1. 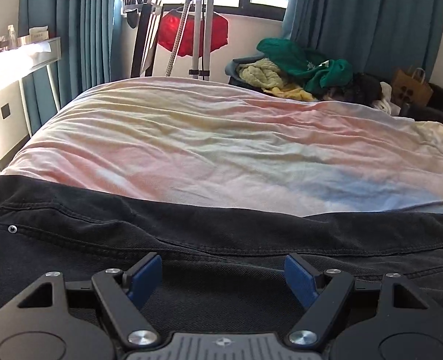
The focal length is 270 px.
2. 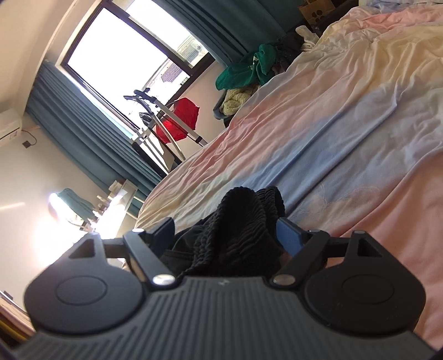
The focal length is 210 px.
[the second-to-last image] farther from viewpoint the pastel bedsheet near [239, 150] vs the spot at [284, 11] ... the spot at [284, 11]
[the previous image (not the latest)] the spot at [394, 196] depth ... 44 centimetres
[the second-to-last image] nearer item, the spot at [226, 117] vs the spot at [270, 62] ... the spot at [226, 117]
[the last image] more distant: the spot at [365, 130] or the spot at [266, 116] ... the spot at [266, 116]
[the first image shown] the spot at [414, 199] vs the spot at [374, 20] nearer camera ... the spot at [414, 199]
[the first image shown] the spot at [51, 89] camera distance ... 170 centimetres
